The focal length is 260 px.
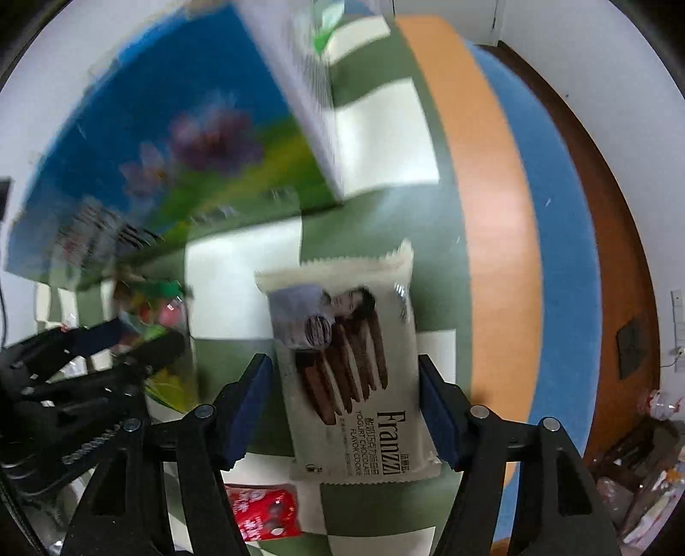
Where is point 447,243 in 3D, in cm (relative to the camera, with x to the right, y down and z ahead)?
(5.4, -2.3, 12.3)

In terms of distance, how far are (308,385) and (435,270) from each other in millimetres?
81

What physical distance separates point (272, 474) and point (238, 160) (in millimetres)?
177

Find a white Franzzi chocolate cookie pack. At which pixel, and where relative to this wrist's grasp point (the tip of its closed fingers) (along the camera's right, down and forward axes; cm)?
(351, 364), offset (0.4, -0.6, -2.4)

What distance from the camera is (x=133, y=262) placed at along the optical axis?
0.171 m

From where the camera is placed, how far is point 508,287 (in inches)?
4.45

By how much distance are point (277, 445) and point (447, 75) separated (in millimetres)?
261

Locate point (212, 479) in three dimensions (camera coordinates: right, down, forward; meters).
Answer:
(-0.031, 0.047, 0.047)

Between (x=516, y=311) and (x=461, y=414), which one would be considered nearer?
(x=461, y=414)

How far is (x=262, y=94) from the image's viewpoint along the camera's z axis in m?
0.067

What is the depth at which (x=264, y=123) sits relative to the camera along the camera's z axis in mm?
81

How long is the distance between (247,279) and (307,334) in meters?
0.060

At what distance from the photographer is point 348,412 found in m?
0.107

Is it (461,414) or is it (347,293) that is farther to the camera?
(347,293)

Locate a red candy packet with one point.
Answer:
(261, 513)

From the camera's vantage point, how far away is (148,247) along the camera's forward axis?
158mm

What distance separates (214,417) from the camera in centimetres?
7.1

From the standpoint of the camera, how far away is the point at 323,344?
108 mm

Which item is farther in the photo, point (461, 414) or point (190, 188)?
point (190, 188)
